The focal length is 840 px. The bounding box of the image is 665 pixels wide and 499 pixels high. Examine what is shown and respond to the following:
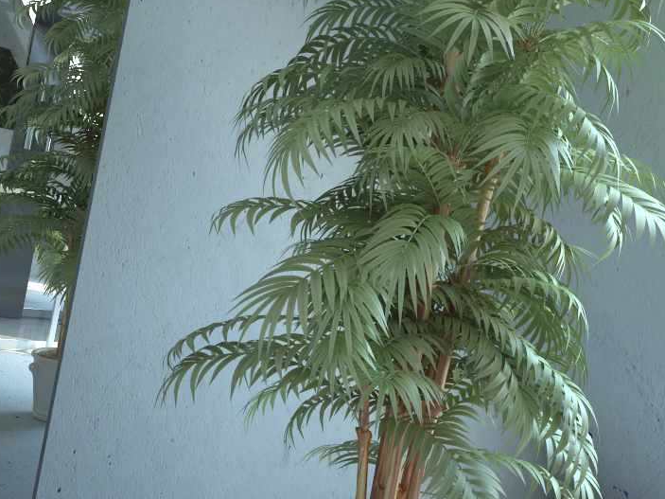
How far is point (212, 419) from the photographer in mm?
2698

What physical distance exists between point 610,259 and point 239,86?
4.24 feet

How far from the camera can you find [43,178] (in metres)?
2.32

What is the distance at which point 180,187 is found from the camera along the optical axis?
2.52m

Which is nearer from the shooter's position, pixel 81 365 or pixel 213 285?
pixel 81 365

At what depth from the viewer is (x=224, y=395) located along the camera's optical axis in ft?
8.89

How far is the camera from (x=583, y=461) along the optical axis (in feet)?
4.96

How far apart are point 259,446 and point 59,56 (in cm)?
138

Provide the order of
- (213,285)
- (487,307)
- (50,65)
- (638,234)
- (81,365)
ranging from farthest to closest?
(213,285)
(81,365)
(50,65)
(487,307)
(638,234)

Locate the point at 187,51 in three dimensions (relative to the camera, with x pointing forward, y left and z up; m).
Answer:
(2.47, 0.43, 0.59)

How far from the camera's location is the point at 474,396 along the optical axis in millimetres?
1837

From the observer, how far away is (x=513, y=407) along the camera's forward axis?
1496 mm

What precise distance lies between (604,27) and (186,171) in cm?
146

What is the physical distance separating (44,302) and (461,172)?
1212mm

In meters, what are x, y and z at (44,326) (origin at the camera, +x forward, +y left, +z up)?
(2.38, 0.80, -0.21)

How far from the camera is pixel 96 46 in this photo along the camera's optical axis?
2340mm

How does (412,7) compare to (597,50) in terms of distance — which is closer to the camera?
(412,7)

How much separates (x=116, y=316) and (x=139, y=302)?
0.25ft

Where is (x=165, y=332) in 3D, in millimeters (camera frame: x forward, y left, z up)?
(2566, 506, -251)

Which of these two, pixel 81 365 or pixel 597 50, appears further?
pixel 81 365

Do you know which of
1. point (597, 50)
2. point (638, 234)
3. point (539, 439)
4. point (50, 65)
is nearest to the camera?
point (638, 234)

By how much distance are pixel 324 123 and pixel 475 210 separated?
454 mm

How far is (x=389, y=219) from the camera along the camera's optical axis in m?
1.48
